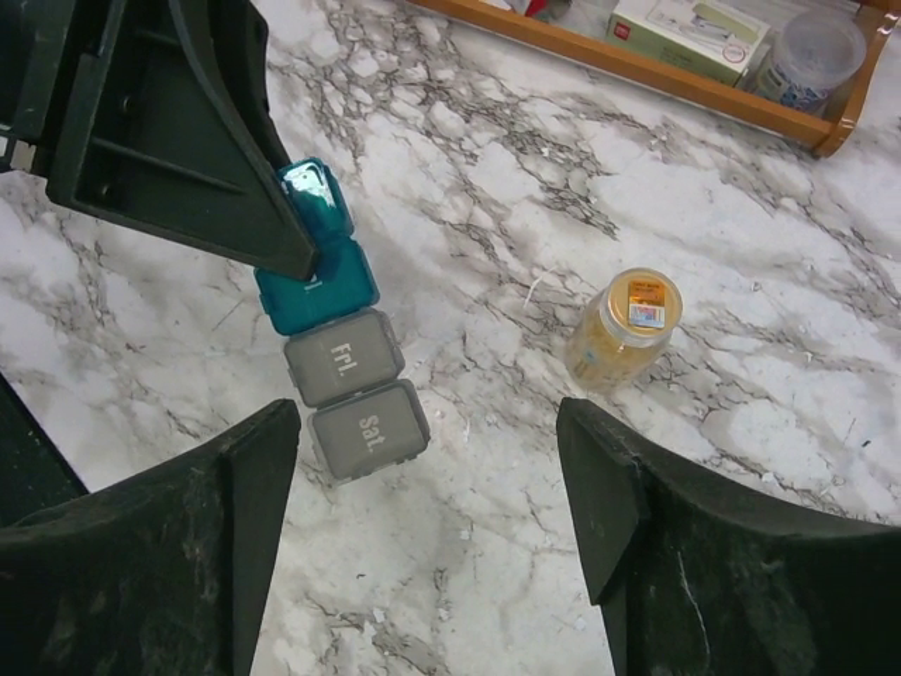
Side offset from my fingertips to the rack at pixel (x=821, y=134)? (in cm) Round it. Number only. Count left as positive.
-28
For this frame, decide whether the end effector is aligned with the lid at pixel (x=642, y=302) to within 5 cm.
no
How far do I need to slide sideways to line up with the jar at pixel (x=627, y=324)? (in cm) Round it. Number only. Count left as positive.
-10
